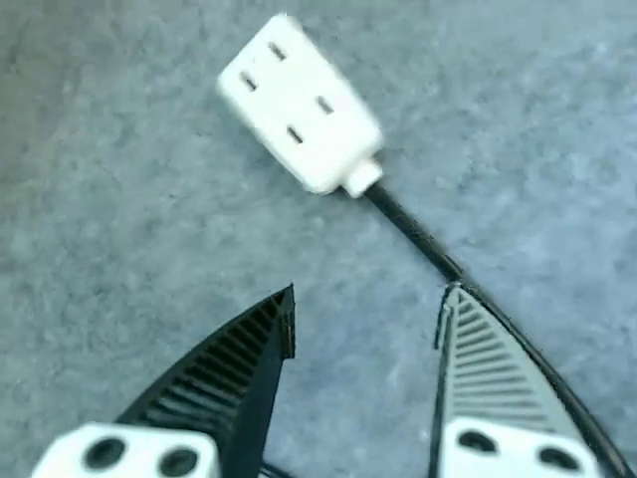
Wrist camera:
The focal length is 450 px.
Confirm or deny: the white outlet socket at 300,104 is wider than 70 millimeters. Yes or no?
No
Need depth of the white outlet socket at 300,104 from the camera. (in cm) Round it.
Around 13 centimeters
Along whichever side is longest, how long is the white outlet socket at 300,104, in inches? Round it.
Around 2 inches
